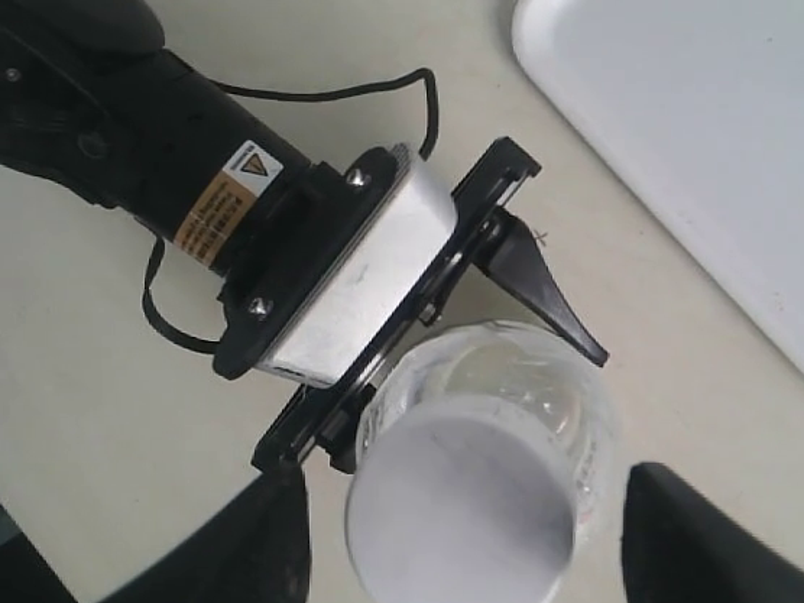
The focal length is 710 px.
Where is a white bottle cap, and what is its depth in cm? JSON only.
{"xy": [460, 524], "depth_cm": 11.5}
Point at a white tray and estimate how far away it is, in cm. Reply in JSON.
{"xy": [762, 123], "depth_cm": 32.9}
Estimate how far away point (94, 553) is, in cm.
40.5
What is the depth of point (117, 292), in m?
0.403
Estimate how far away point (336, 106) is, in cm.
37.5
